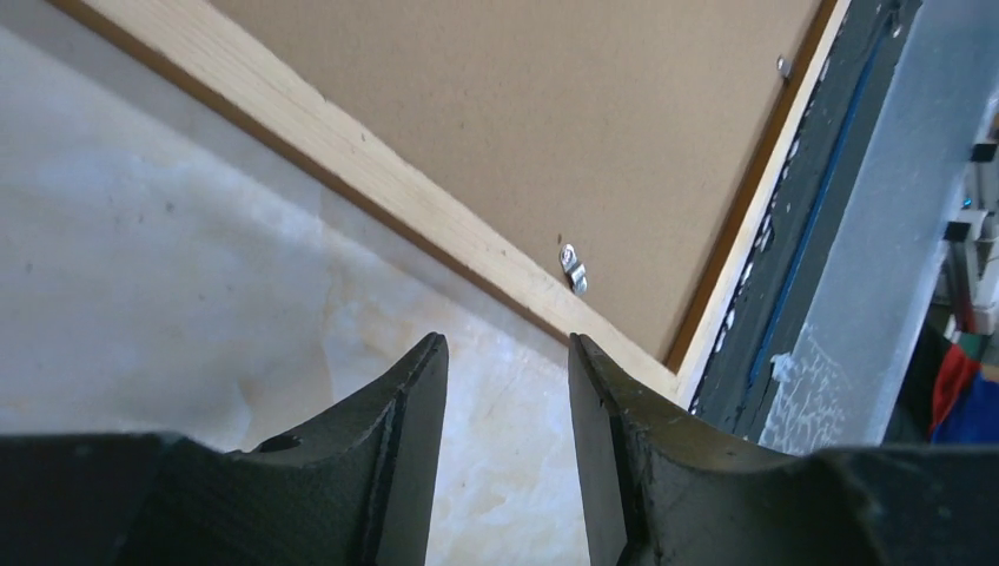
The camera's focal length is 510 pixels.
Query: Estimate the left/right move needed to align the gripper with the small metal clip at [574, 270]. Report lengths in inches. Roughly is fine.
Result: right by 1 inch
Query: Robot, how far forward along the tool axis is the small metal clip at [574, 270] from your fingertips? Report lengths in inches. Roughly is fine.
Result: 2 inches
